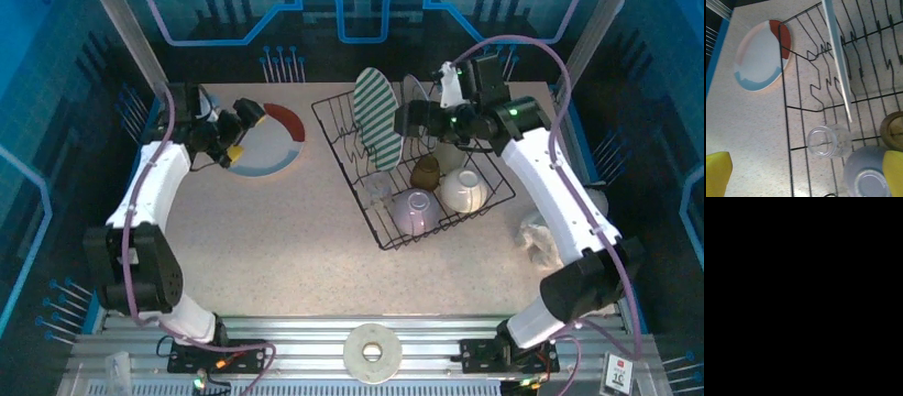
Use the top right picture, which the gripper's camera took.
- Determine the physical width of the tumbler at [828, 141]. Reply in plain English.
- Something like 5.5cm.
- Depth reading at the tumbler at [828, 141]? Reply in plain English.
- Somewhere near 28.0cm.
